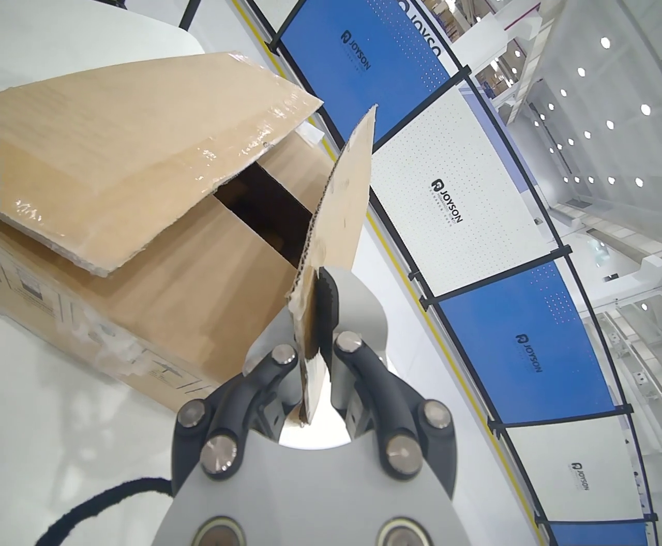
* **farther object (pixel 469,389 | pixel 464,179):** pixel 469,389
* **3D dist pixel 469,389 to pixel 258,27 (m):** 4.1
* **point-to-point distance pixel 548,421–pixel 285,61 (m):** 4.2
